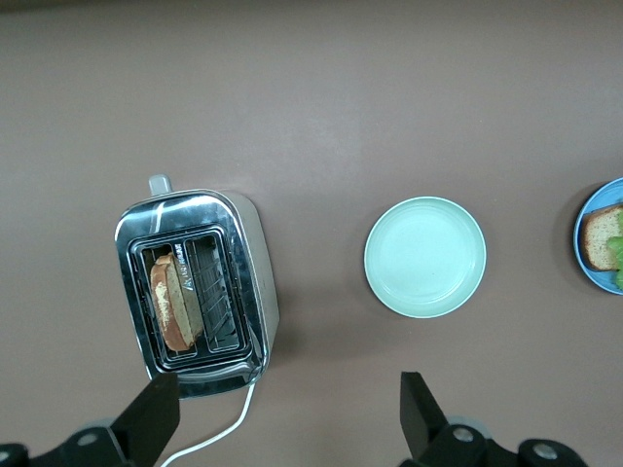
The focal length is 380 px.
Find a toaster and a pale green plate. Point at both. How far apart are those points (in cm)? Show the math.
Toaster: pixel (210, 229), depth ~ 43.6 cm
Pale green plate: pixel (424, 257), depth ~ 62.2 cm
Gap across the image ~ 30.5 cm
Depth gap = 62.2 - 43.6 = 18.6 cm
Distance = sqrt(gap across the image**2 + depth gap**2) = sqrt(30.5**2 + 18.6**2) = 35.7 cm
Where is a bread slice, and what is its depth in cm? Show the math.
Pixel: (180, 321)
Edge pixels: (164, 256), (187, 349)
Apparent span = sqrt((187 - 164)**2 + (349 - 256)**2) = 96 px
Real span ~ 10.7 cm
Distance = focal length * real span / apparent span = 380 * 10.7 / 96 = 42.4 cm
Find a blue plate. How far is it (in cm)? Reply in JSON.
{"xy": [608, 195], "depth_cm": 60.8}
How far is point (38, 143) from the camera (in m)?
0.598
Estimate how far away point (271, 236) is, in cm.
62.0
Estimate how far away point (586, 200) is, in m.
0.622
